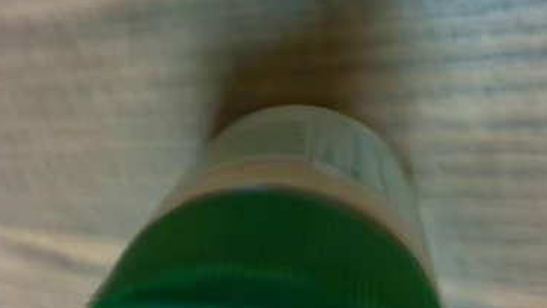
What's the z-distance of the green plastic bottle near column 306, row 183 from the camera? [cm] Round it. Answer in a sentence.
The green plastic bottle near column 306, row 183 appears at a camera distance of 8 centimetres.

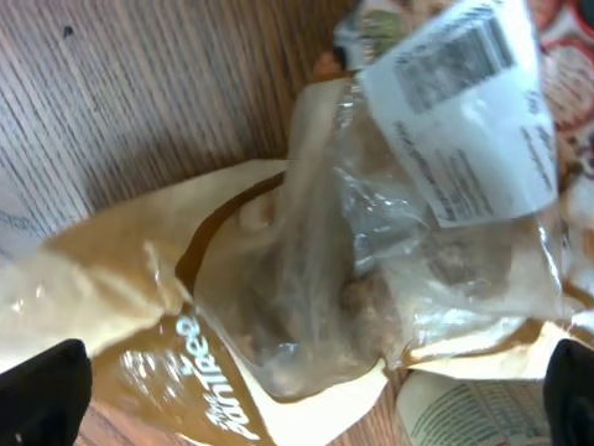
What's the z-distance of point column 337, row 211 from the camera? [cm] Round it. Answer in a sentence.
Point column 337, row 211 appears at a camera distance of 12 centimetres.

